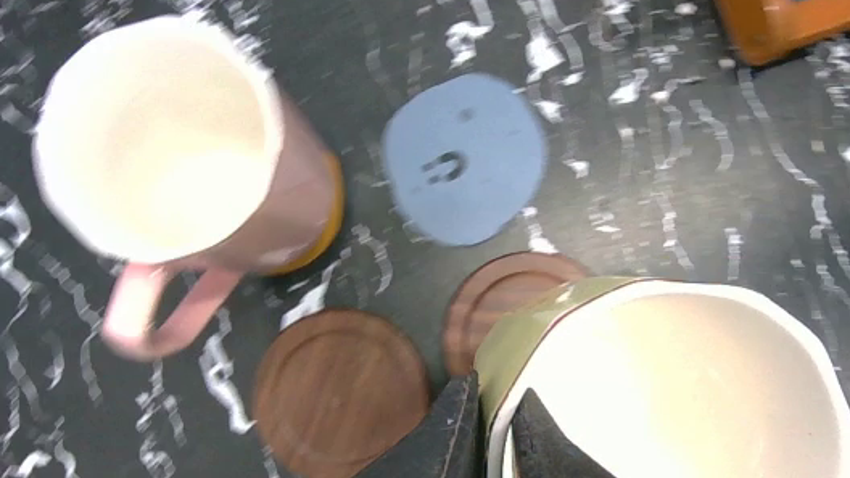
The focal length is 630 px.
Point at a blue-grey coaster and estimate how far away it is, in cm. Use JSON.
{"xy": [464, 158], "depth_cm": 32.8}
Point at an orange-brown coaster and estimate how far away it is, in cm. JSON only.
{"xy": [334, 224], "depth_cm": 31.9}
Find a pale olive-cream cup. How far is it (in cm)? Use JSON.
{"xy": [676, 407], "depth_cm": 18.1}
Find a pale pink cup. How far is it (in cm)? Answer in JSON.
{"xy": [161, 142], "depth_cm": 24.3}
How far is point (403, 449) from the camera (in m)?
0.10
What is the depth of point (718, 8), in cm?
33.3
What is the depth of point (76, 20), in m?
0.33
